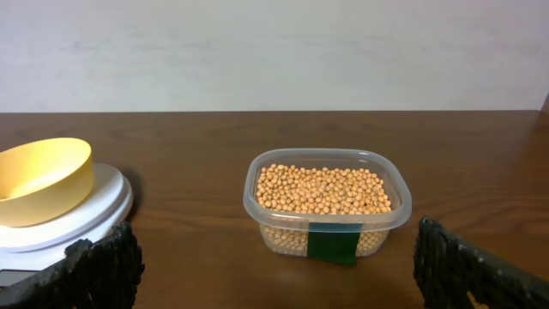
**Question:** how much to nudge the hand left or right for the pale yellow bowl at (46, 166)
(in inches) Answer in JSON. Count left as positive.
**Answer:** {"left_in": 10.8}

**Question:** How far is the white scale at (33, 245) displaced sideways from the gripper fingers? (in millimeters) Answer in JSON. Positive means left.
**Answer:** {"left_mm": 230}

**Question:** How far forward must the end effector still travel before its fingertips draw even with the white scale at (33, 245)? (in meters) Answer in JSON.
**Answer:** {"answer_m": 0.130}

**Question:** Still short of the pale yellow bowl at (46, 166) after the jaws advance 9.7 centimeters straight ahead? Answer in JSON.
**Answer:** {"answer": true}

